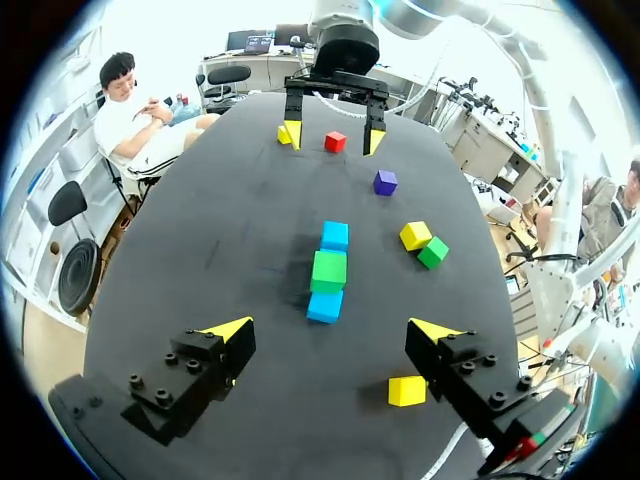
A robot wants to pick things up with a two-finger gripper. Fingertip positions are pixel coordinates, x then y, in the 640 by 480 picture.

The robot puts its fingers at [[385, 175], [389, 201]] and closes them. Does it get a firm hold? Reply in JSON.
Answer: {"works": true}

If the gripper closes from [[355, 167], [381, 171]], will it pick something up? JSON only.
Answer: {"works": false, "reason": "misses"}

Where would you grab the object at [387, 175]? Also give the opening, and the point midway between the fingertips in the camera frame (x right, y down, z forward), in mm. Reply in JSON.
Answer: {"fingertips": [[369, 184], [396, 189]], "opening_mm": 52, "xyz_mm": [94, -102, 351]}

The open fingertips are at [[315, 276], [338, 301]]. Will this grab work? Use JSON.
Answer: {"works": false, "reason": "too_narrow"}

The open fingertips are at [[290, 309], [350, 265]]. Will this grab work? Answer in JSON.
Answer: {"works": true}

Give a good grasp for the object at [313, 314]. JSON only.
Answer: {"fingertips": [[298, 286], [352, 294]]}

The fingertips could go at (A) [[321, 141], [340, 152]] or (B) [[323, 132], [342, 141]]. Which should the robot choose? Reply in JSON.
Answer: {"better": "A", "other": "slips"}

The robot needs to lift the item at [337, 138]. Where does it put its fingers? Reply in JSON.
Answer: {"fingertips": [[316, 141], [352, 148]]}

